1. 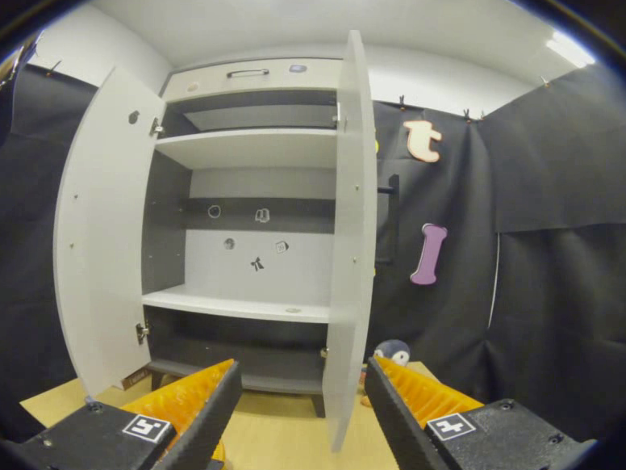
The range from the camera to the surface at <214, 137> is 54.6 cm.
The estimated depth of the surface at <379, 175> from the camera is 109.4 cm.
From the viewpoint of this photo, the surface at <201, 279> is 82.7 cm away.
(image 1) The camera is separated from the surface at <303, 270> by 82.6 cm.
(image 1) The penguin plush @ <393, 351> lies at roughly 62.7 cm from the camera.
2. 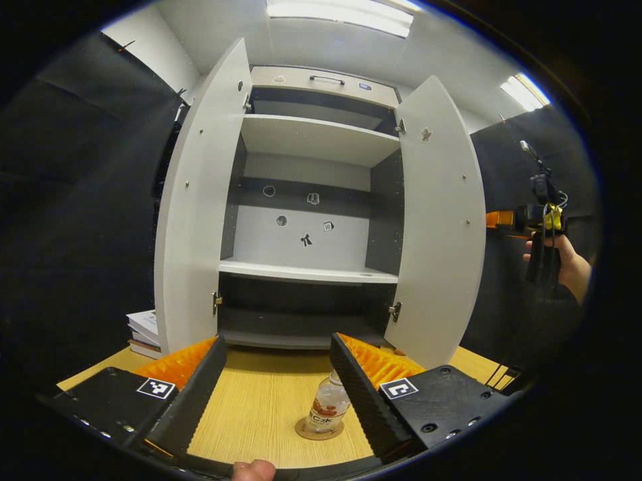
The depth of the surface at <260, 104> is 56.5 cm.
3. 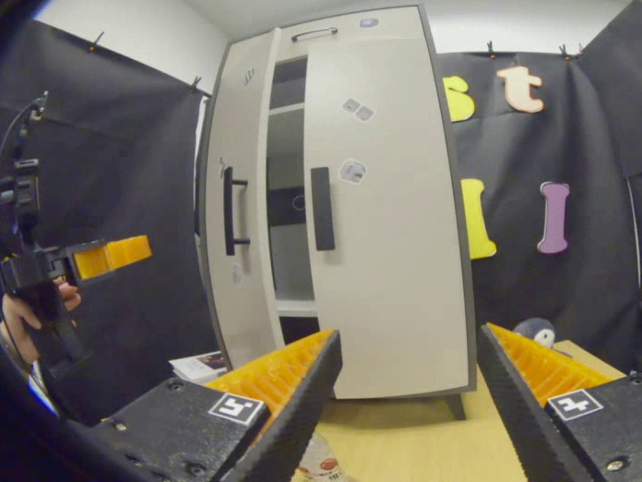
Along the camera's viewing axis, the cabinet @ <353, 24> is 51.9 cm out.
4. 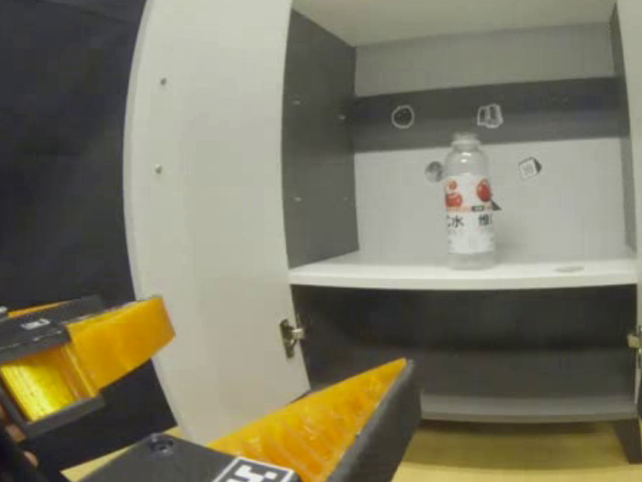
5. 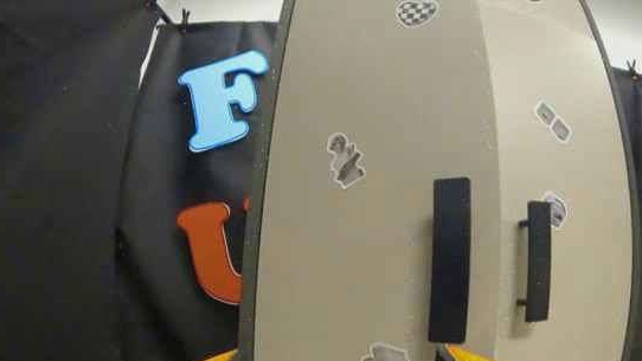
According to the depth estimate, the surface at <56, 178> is 67.3 cm from the camera.
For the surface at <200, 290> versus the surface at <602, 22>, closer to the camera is the surface at <200, 290>.
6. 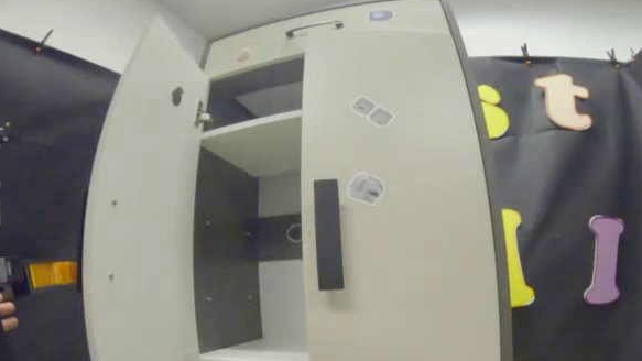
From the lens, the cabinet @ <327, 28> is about 65.7 cm away.
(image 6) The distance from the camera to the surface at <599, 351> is 68.8 cm.
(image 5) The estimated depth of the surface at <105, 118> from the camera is 84.5 cm.
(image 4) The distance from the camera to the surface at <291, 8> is 61.4 cm.
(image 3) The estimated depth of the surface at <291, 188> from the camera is 88.6 cm.
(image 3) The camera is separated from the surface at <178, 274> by 109.6 cm.
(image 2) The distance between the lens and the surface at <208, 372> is 8.9 cm.
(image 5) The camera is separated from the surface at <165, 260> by 90.7 cm.
